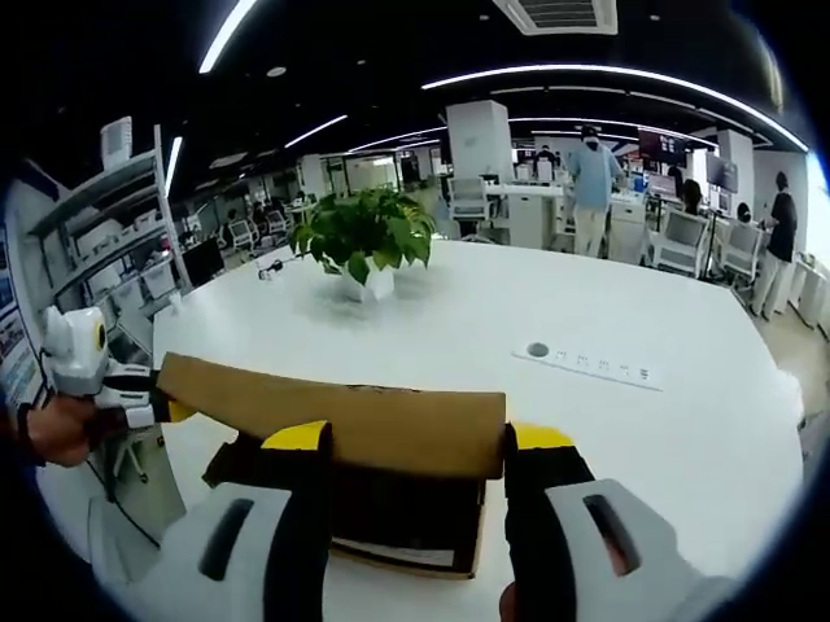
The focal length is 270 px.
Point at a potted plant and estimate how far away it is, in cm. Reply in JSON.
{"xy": [358, 236], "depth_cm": 59.5}
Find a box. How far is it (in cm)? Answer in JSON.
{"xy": [416, 452], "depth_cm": 10.7}
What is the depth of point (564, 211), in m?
2.46
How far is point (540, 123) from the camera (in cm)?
473.2
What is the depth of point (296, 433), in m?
0.09
